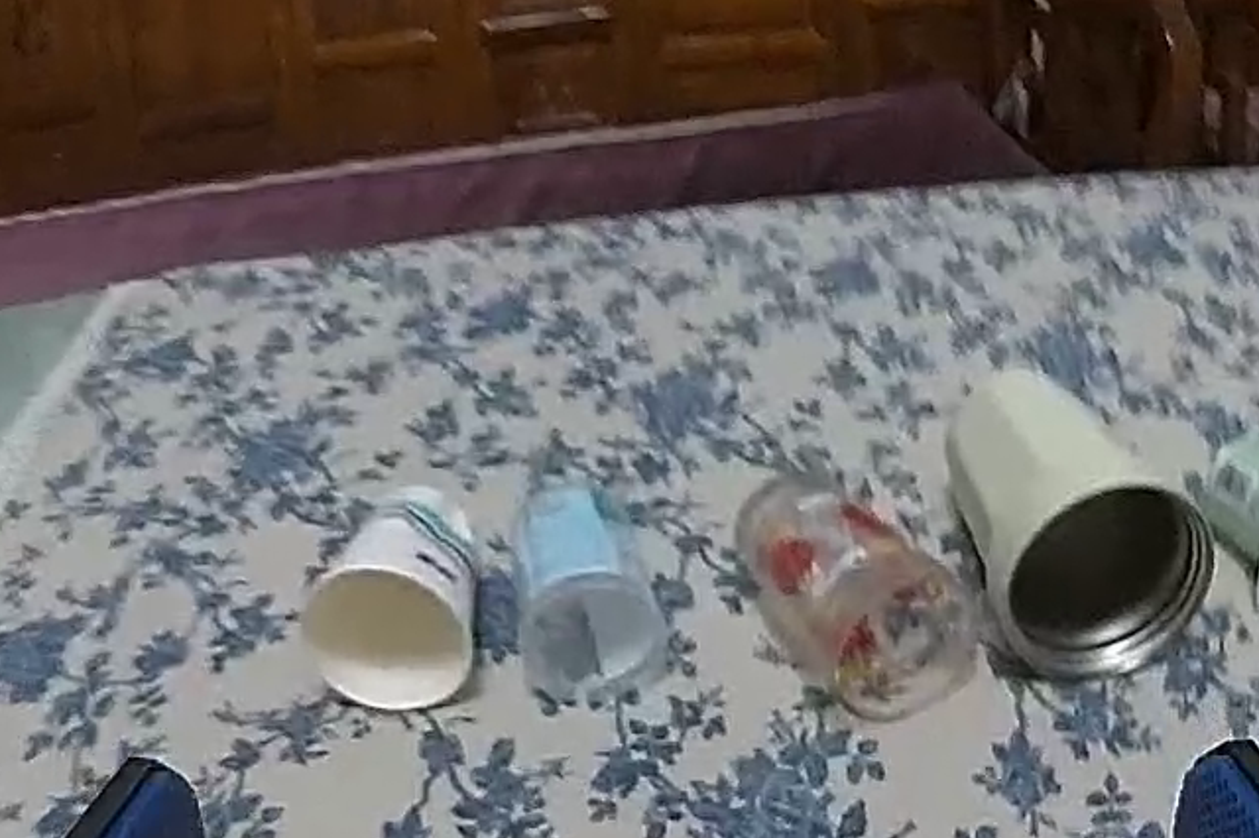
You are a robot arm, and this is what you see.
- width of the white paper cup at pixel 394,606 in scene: 67 millimeters
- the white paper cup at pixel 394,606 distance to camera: 464 millimeters
